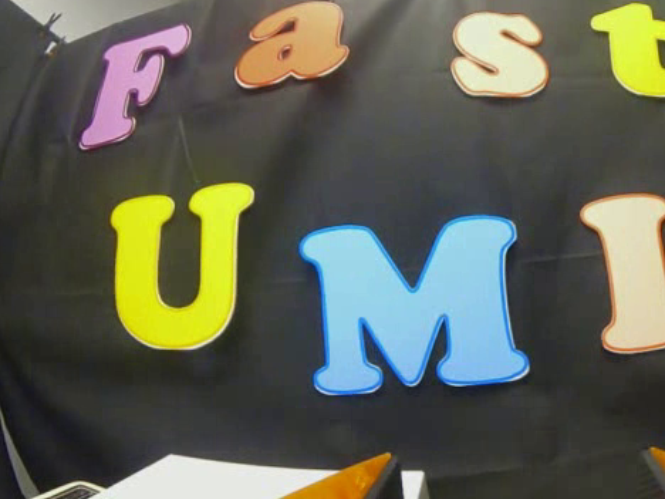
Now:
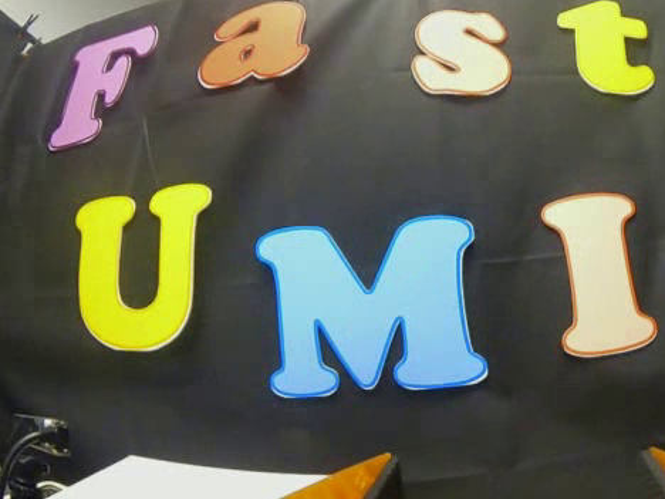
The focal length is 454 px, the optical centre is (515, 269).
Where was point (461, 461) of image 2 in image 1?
[502, 455]
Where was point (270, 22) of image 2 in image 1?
[307, 22]
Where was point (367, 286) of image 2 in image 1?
[411, 285]
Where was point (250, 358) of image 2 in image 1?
[294, 356]
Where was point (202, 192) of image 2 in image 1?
[244, 191]
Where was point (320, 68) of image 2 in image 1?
[360, 69]
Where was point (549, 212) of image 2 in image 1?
[588, 212]
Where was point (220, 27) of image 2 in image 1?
[256, 27]
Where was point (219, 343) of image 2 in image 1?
[262, 341]
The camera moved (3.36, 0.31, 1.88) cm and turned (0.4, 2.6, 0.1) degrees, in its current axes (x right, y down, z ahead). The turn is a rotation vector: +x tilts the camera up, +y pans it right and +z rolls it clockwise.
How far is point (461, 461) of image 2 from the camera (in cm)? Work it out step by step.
Same point in image 1: (502, 455)
Lens distortion: too large to triangulate
Depth: about 65.2 cm
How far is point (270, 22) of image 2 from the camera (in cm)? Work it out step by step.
Same point in image 1: (307, 22)
Lens distortion: too large to triangulate
Depth: about 64.5 cm
